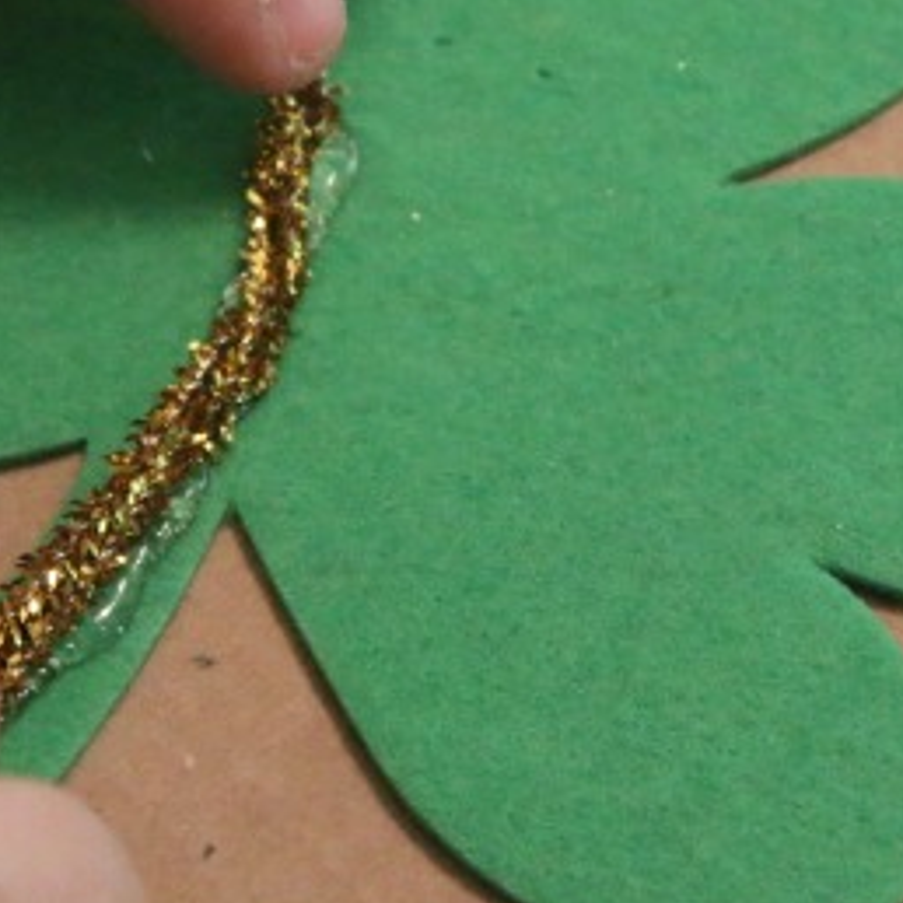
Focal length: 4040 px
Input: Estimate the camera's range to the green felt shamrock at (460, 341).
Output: ~10.3 in.
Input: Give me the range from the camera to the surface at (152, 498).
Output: ~10.0 in.
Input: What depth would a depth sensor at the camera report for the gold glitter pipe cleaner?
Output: ~10.2 in.
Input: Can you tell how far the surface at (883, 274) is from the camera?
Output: ~10.3 in.
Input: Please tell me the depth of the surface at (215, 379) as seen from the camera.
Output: ~10.2 in.
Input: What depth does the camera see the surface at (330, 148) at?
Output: ~10.6 in.
